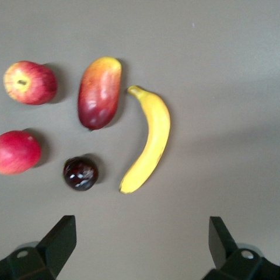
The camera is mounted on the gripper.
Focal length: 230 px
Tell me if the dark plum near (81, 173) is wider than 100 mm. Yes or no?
No
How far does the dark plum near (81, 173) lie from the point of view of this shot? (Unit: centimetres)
About 37.9 cm
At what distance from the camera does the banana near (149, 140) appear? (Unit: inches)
About 14.9 in
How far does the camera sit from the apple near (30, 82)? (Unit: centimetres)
About 34.4 cm
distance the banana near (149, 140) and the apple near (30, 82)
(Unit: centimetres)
About 20.6 cm
